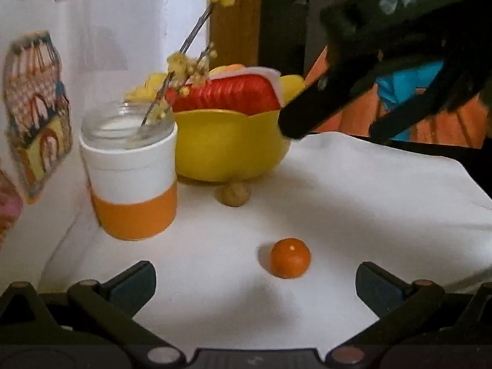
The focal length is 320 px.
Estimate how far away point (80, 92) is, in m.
0.23
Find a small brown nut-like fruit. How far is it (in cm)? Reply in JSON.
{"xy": [235, 194], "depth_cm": 31.3}
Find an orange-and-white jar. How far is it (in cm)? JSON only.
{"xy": [131, 176], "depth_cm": 22.8}
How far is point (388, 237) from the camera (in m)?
0.29
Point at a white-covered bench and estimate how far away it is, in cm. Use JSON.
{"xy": [380, 199], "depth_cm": 34.6}
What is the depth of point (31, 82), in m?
0.15
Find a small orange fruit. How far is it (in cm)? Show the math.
Position in the image: (290, 257)
Opposite edges: (270, 258), (310, 258)
Apparent span = 310 - 270 = 40 px
True span ~ 3.1 cm
Depth = focal length * true span / apparent span = 320 * 3.1 / 40 = 24.8 cm
